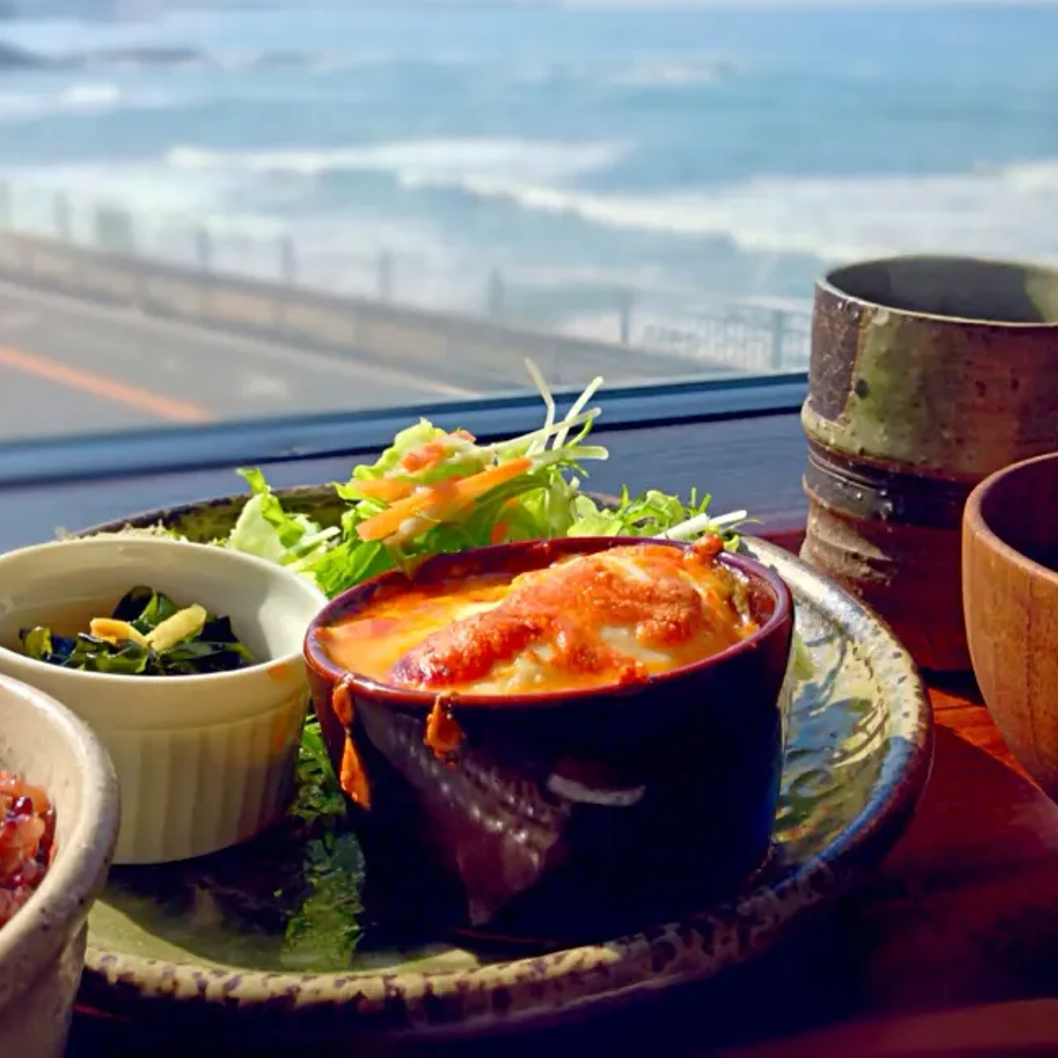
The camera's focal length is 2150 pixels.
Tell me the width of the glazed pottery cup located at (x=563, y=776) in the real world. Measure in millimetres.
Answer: Somewhere near 87 mm.
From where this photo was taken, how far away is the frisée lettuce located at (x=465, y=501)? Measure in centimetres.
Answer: Close to 57.1 cm.
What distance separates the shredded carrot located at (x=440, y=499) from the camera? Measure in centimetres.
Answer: About 56.5 cm from the camera.
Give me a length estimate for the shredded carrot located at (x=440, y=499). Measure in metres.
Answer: Roughly 0.049 m at its longest.
